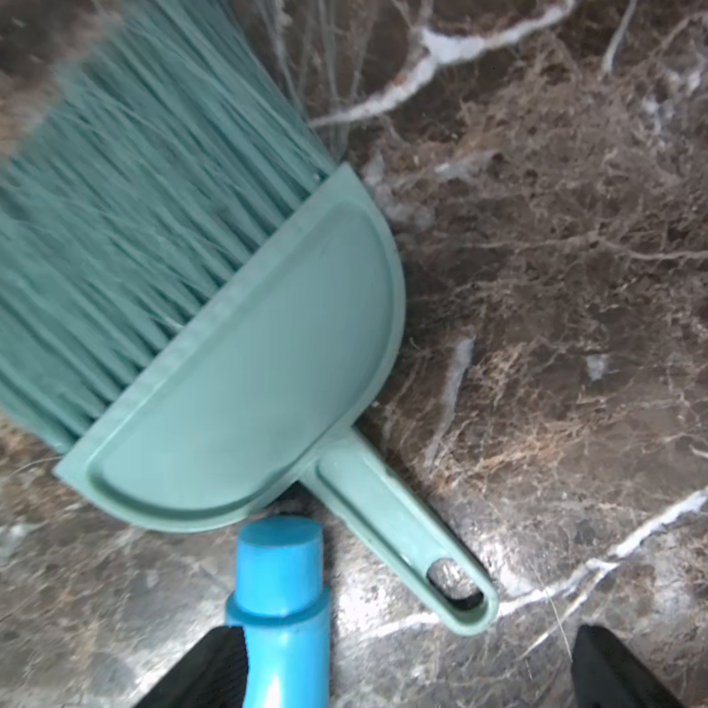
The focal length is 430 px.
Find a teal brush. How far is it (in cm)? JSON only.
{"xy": [159, 287], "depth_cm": 12.9}
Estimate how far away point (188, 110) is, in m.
0.125
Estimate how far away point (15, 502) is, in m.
0.140
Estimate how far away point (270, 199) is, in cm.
12.8
